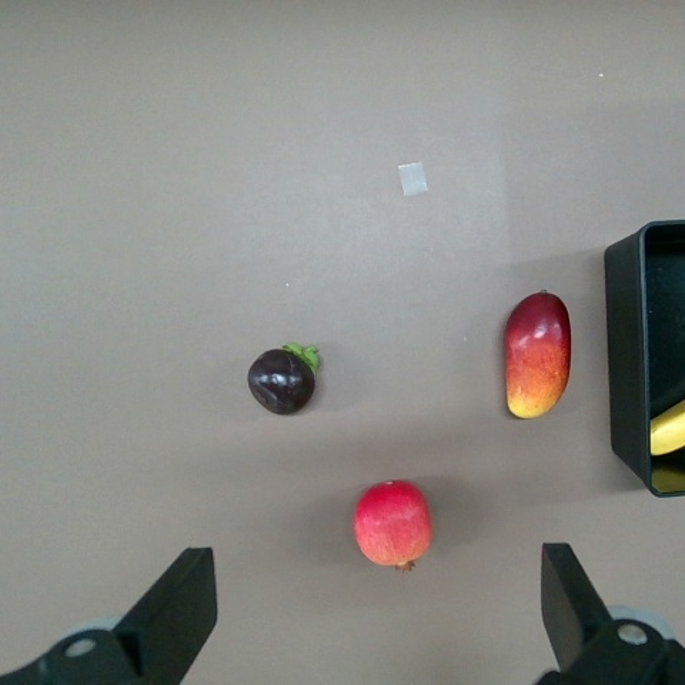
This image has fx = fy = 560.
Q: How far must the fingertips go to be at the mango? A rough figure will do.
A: 15 in
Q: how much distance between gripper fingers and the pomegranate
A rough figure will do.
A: 14 in
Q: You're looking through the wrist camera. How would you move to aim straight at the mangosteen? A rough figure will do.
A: left by 4 in; up by 0 in
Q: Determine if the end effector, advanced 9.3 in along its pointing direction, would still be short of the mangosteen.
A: yep
